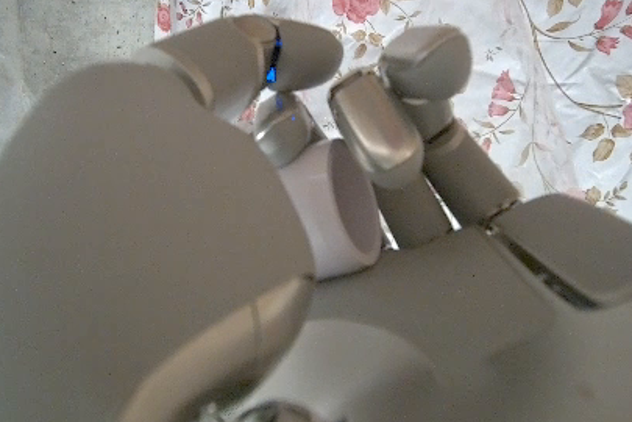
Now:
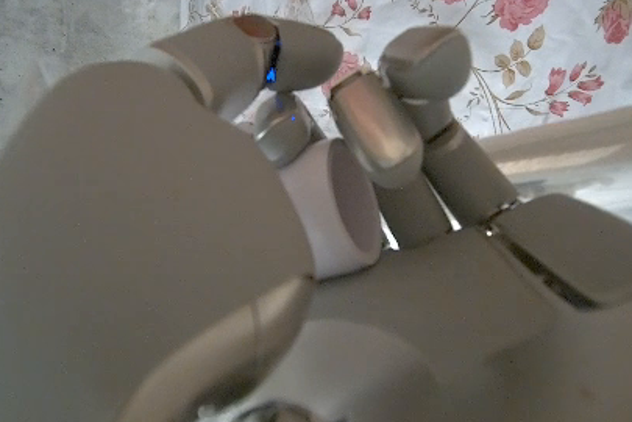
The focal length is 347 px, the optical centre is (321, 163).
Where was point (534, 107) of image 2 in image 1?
[578, 41]
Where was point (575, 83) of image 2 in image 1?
[630, 17]
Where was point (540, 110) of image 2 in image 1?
[585, 45]
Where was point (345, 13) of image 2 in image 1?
out of view
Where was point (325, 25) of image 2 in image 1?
out of view
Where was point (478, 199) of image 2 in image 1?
on the gripper
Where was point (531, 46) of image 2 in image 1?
out of view
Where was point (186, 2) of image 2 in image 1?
out of view
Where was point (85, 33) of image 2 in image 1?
out of view
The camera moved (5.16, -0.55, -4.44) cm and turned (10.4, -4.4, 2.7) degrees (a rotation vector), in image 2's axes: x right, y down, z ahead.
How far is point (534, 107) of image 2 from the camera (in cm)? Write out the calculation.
In image 1: (578, 41)
Lens distortion: small, but non-square pixels can throw off triangulation
Depth by eye ≈ 43.1 cm
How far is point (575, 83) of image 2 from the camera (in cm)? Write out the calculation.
In image 1: (630, 17)
Lens distortion: small, but non-square pixels can throw off triangulation
Depth by eye ≈ 40.2 cm
